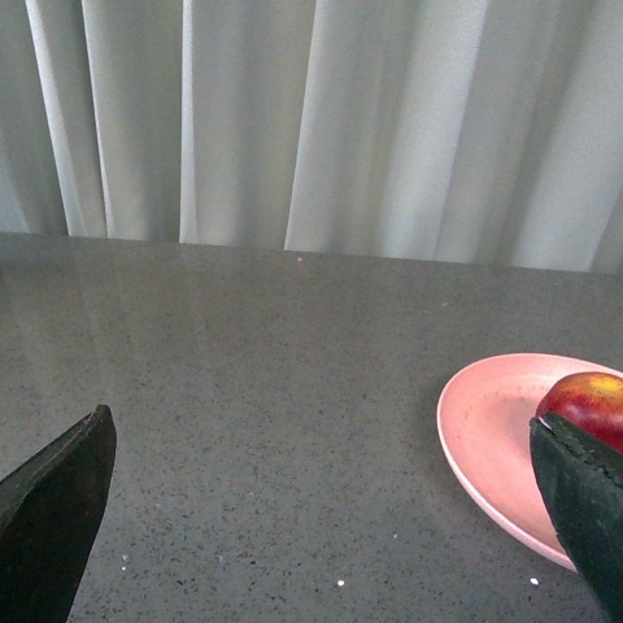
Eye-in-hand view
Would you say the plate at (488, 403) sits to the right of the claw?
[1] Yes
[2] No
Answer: 1
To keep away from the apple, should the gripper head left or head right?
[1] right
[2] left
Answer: 2
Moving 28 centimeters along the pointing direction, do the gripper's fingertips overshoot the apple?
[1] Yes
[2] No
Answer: 1
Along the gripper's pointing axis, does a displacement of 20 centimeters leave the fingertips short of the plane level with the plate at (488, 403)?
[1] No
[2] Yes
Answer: 2
